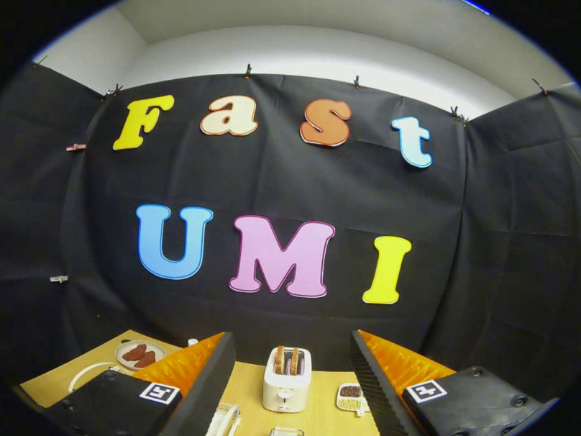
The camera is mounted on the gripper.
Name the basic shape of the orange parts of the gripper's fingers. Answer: Triangular
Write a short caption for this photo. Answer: Gripper facing a toaster and colourful letters
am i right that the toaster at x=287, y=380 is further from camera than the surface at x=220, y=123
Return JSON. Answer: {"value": false}
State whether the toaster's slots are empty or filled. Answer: Filled
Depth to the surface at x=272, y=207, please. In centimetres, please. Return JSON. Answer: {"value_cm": 81.8}
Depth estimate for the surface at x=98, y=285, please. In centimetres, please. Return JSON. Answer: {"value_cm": 74.1}
